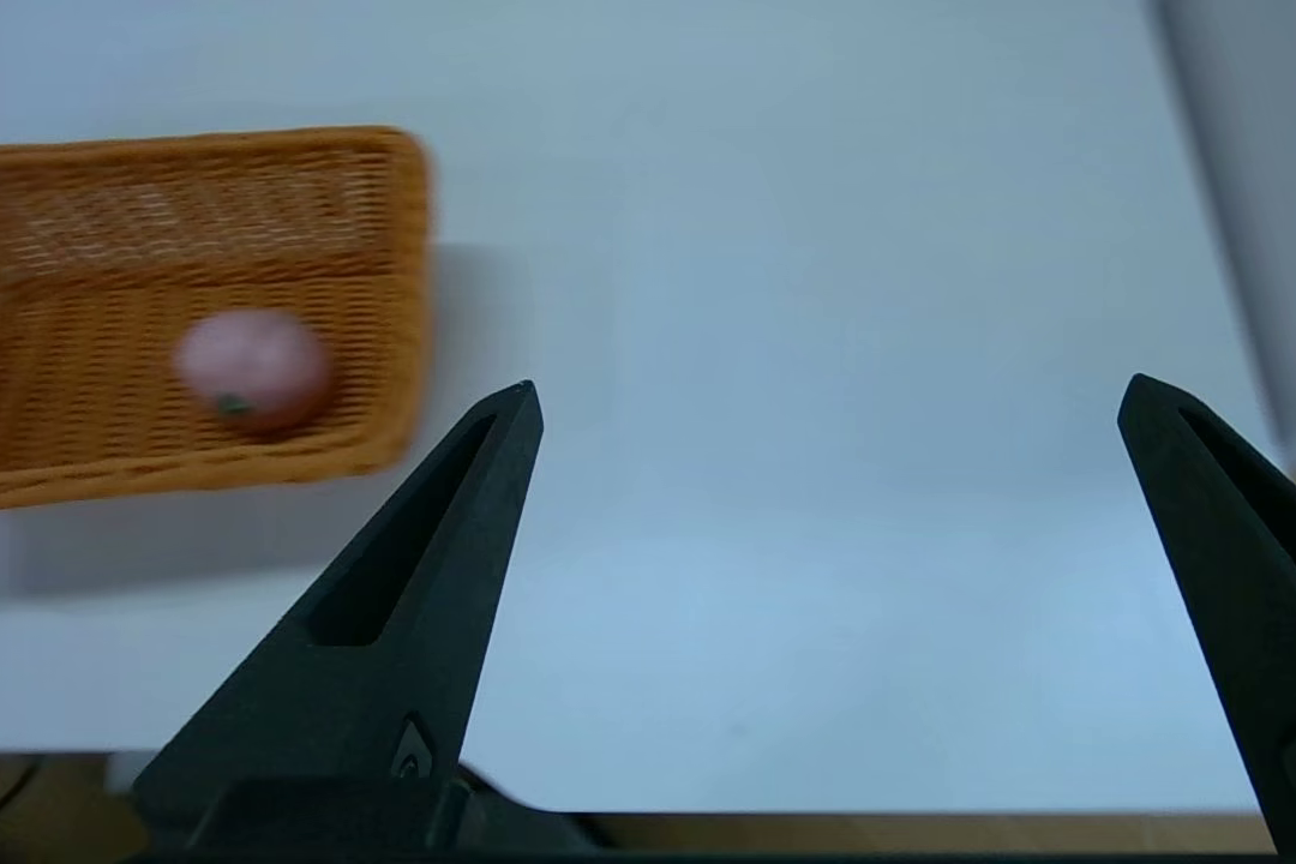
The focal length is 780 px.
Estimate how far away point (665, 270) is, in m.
0.483
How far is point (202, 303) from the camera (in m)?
0.425
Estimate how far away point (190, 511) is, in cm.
40.7
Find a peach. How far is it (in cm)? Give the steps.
Pixel: (251, 371)
Opposite edges: (219, 416), (297, 318)
Size in the image = √((297 − 219)² + (416 − 318)²) = 125 px
Real size ≈ 6.2 cm
Distance from the camera = focal length × real size / size in the image = 780 × 6.2 / 125 = 38.7 cm
